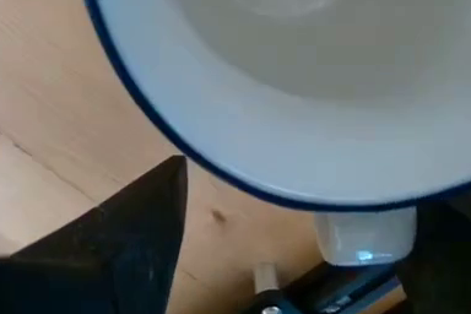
[request] Give the horizontal offset in the image from the fingertips to the handle at 367,238. Answer in mm.
[reply] right: 13
